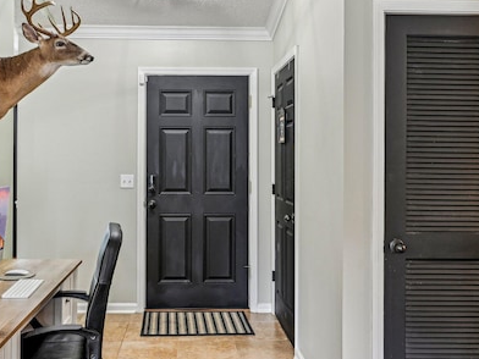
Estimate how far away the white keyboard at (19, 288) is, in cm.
200.6
